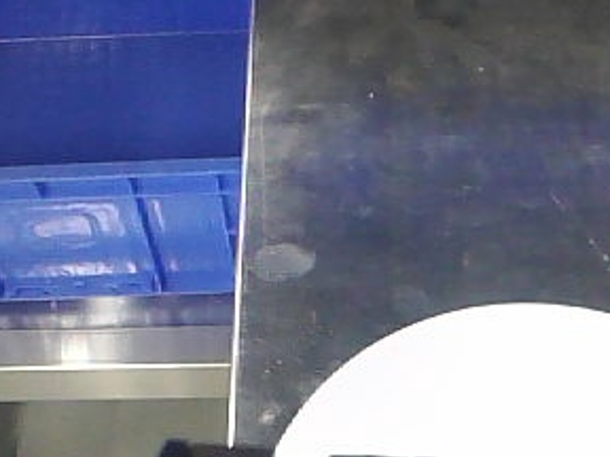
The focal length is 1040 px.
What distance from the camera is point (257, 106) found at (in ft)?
1.504

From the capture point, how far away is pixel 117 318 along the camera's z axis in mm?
873

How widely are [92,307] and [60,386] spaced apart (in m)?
0.071

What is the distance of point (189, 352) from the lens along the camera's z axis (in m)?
0.846

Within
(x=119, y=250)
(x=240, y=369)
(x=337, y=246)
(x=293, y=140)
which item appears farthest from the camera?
(x=119, y=250)

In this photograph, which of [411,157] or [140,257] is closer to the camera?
[411,157]

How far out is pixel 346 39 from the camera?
0.480 m

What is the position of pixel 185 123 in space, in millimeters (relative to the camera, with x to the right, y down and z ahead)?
(-114, -100, 1004)

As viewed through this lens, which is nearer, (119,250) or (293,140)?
(293,140)

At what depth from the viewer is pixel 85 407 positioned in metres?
1.312

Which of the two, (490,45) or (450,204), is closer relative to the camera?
(450,204)

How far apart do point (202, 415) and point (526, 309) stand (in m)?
0.980

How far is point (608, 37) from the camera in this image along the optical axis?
470 millimetres

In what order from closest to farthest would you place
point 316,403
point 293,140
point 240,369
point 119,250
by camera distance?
point 316,403 < point 240,369 < point 293,140 < point 119,250

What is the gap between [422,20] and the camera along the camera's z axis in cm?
48.4

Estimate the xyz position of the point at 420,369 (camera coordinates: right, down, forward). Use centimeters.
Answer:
(4.1, 5.0, 36.7)

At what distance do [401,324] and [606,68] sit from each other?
15.5 centimetres

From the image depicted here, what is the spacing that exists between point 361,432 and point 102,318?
54.7 centimetres

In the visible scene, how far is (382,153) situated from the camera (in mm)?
439

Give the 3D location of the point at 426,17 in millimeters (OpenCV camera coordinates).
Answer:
(55, -95, 485)

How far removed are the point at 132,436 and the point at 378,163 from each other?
93.0 centimetres

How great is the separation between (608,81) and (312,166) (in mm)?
132

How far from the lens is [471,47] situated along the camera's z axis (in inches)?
18.57
